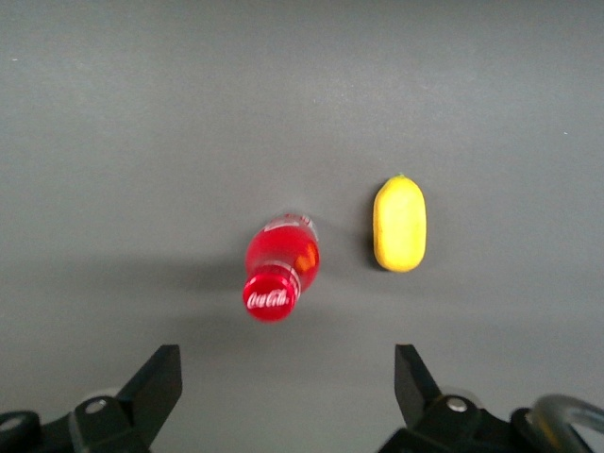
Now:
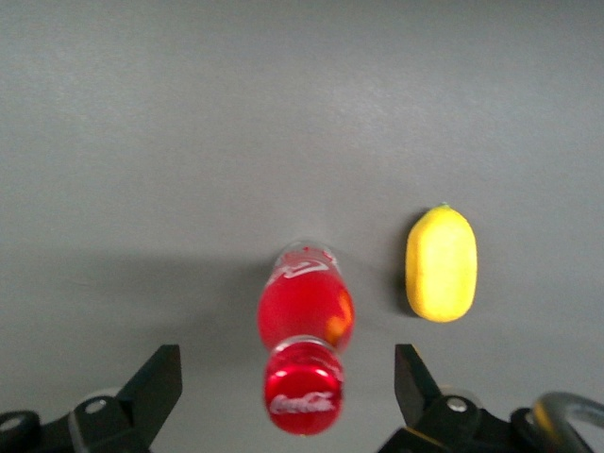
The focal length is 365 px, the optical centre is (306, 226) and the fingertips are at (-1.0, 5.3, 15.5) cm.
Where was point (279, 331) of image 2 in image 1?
[257, 262]
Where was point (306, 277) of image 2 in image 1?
[280, 230]
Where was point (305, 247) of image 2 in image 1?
[286, 214]
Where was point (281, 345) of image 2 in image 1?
[256, 267]
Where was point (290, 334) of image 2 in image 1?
[263, 261]
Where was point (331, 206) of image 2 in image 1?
[309, 181]
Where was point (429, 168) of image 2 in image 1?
[390, 145]
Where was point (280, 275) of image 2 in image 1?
[261, 230]
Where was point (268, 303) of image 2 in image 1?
[252, 248]
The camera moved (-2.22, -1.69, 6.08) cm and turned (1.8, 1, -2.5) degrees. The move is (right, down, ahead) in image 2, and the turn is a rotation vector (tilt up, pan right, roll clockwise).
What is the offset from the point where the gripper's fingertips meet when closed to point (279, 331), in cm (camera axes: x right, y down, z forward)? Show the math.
Match in image 1: (257, 262)
Lens distortion: small
Without the rotation = (257, 262) rotated by (-1.8, -1, 2.5) degrees = (249, 271)
Parallax in y = 271 − 331 = -60 px
Pixels from centre = 271 − 226 = 45 px
Depth = (focal length × move down − pixels from centre × move ahead) ÷ parallax = (365 × (-1.69) − 45 × 6.08) ÷ (-60) = (-616.85 − 273.6) ÷ (-60) = -890.45 ÷ (-60) = 14.8 cm
Right of the camera = (x − centre x) × depth ÷ focal length = (279 − 306) × 14.8 ÷ 365 = -1.1 cm
Down from the camera = (y − centre y) × depth ÷ focal length = (331 − 226) × 14.8 ÷ 365 = 4.3 cm
Offset = (right, down, depth) − fingertips = (-1.1, 4.3, 14.8) − (-1.0, 5.3, 15.5) = (-0.1, -1.0, -0.7) cm
Between the fingers? maybe
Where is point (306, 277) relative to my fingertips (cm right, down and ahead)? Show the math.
Match in image 1: (280, 230)
Lens distortion: small
Without the rotation = (280, 230) rotated by (-1.8, -1, 2.5) degrees = (273, 240)
Parallax in y = 240 − 277 = -37 px
Pixels from centre = 240 − 226 = 14 px
Depth = (focal length × move down − pixels from centre × move ahead) ÷ parallax = (365 × (-1.69) − 14 × 6.08) ÷ (-37) = (-616.85 − 85.12) ÷ (-37) = -701.97 ÷ (-37) = 19.0 cm
Right of the camera = (x − centre x) × depth ÷ focal length = (306 − 306) × 19.0 ÷ 365 = 0.0 cm
Down from the camera = (y − centre y) × depth ÷ focal length = (277 − 226) × 19.0 ÷ 365 = 2.7 cm
Offset = (right, down, depth) − fingertips = (0.0, 2.7, 19.0) − (-1.0, 5.3, 15.5) = (1.0, -2.6, 3.5) cm
Between the fingers? no
